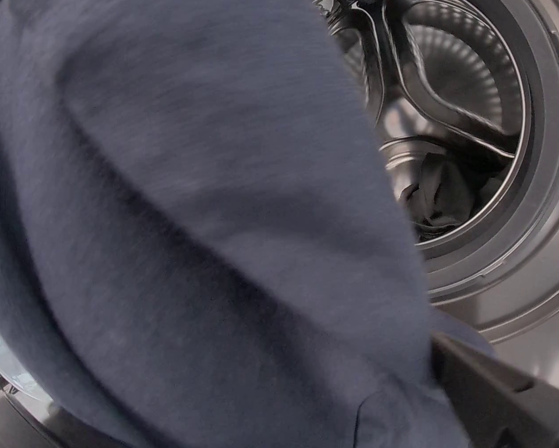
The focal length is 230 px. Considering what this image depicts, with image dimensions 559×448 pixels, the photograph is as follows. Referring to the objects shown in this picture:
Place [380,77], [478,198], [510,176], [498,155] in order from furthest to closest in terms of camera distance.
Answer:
[380,77]
[498,155]
[478,198]
[510,176]

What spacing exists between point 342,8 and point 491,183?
0.451 meters

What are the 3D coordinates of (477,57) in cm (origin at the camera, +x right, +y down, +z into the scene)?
(32.9, -29.1, 24.4)

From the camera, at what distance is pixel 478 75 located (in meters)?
0.253

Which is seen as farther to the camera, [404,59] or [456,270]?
[404,59]

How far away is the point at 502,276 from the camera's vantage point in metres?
0.124

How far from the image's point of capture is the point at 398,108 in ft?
1.153

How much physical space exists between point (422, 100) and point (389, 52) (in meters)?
0.111

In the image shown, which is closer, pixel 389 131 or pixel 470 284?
pixel 470 284

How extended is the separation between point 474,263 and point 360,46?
448mm

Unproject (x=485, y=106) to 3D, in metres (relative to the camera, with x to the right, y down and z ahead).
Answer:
(0.345, -0.203, 0.266)

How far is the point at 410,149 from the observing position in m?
0.370

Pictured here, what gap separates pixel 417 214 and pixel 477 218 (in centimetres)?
9.9

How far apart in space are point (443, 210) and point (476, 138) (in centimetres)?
18.7

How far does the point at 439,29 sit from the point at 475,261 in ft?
1.383

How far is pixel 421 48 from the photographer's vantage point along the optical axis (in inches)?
11.71

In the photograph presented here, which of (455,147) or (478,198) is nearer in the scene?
(478,198)

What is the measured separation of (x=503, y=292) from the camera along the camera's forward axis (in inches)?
4.93

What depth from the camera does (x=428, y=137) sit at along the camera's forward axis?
341mm

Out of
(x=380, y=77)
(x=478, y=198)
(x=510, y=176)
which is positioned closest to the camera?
(x=510, y=176)

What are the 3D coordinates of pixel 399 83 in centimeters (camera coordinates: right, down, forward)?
(20.7, -25.2, 33.1)

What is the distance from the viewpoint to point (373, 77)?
1.188ft

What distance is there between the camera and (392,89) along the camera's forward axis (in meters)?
0.343
